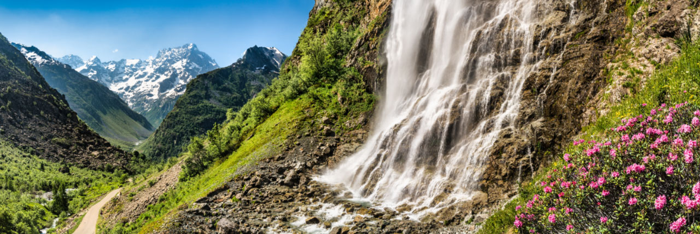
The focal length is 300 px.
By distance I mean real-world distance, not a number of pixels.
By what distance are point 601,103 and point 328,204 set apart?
18759mm

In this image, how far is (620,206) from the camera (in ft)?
23.5

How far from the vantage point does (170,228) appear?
20391 millimetres

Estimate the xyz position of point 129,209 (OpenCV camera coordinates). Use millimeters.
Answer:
(-31464, 13178, 42219)

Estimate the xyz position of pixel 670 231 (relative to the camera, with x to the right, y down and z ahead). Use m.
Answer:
(7.21, 2.57, 6.66)

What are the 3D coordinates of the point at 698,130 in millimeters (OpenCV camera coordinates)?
(8541, 322, 7254)

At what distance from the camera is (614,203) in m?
7.79

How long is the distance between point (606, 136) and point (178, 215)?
2660 centimetres

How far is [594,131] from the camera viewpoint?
14453mm

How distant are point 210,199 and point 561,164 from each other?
84.9 ft

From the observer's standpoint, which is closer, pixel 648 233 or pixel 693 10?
pixel 648 233

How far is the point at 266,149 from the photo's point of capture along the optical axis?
1367 inches

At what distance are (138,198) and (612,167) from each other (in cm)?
5556

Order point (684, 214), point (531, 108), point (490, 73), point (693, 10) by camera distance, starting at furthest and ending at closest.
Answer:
point (490, 73) → point (531, 108) → point (693, 10) → point (684, 214)

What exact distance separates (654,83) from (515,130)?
753 cm

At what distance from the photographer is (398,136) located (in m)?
28.0

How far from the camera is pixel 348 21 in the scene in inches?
2211

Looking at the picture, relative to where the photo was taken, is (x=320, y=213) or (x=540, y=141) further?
(x=320, y=213)

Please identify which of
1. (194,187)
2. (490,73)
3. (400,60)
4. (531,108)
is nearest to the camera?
(531,108)

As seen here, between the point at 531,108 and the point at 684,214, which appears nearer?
the point at 684,214

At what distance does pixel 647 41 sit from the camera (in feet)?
53.7

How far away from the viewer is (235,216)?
72.5 ft

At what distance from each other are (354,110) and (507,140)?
2125 cm
